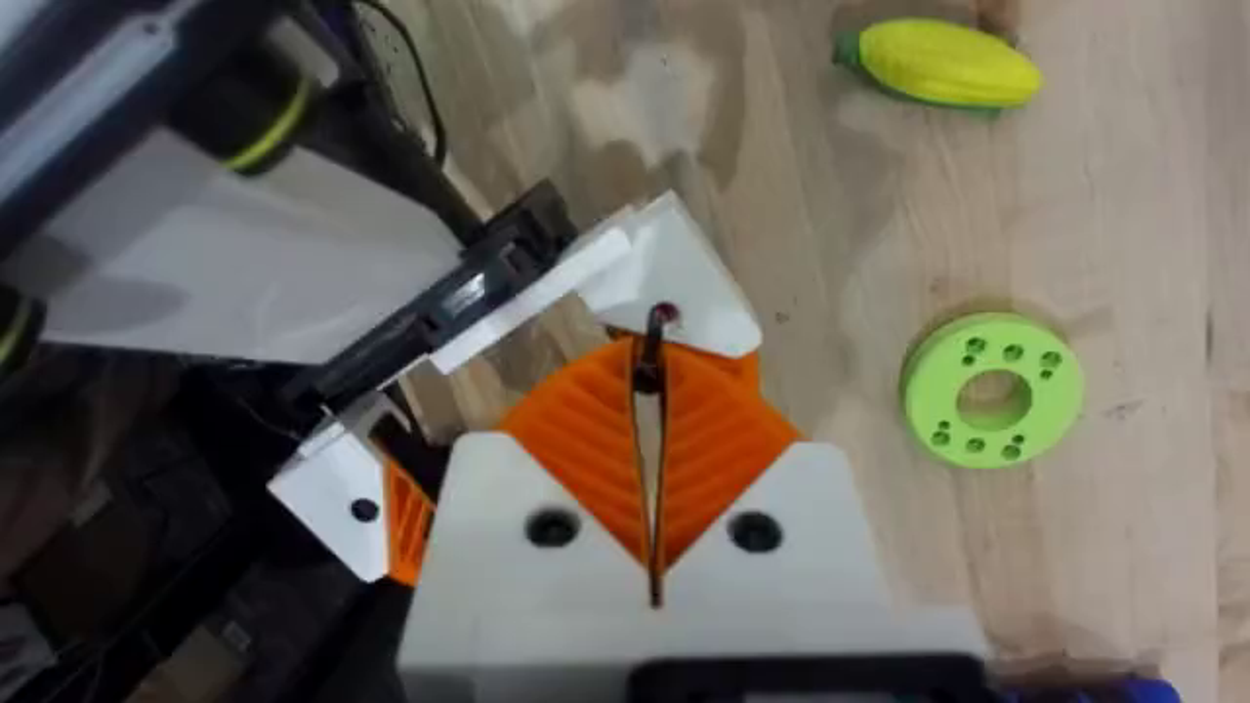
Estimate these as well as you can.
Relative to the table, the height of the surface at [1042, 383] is 0.8 in.
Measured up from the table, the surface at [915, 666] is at 12.7 in.
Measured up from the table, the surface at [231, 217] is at 10.1 in.
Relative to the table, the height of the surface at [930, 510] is 0.0 in.
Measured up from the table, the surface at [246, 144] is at 11.3 in.
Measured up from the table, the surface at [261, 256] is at 9.7 in.
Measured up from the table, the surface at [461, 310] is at 7.6 in.
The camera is 15.0 in above the table.
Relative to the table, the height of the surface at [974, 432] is 0.8 in.
